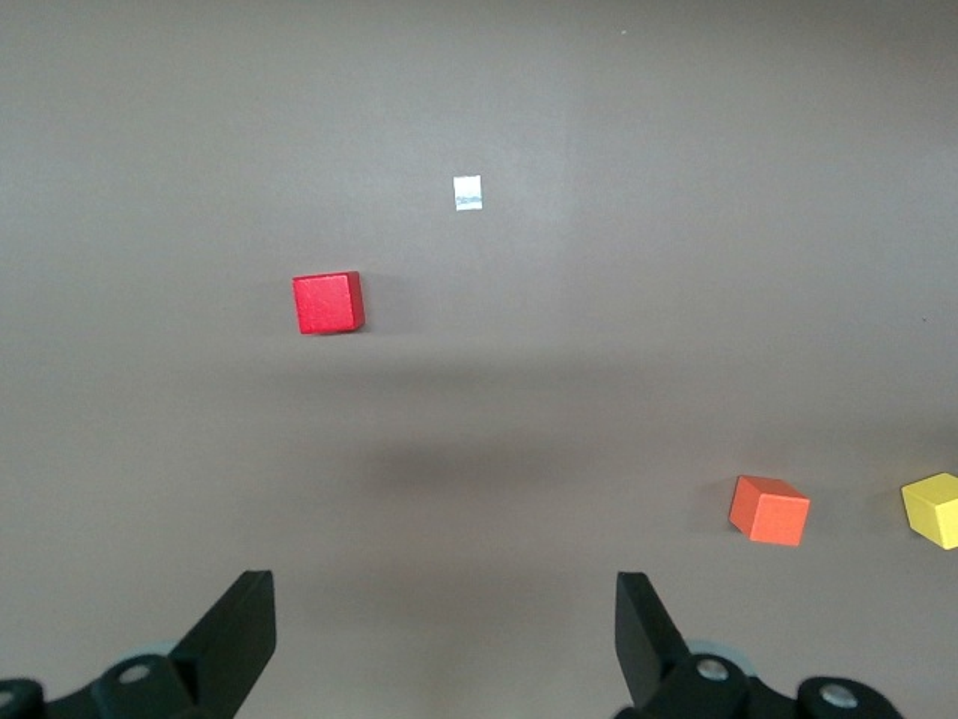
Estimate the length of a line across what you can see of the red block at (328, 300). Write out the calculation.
Actual size: about 4.9 cm
Edge pixels: (326, 274), (332, 333)
Apparent size = sqrt((332 - 326)^2 + (333 - 274)^2) = 59 px
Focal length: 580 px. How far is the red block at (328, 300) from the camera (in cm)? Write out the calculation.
Depth = focal length * actual size / apparent size = 580 * 4.9 / 59 = 48.2 cm
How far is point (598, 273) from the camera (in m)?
0.550
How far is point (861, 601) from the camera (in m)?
0.618
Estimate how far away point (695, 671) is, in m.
0.104
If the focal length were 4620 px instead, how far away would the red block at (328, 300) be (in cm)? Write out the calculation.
Depth = focal length * actual size / apparent size = 4620 * 4.9 / 59 = 383.7 cm
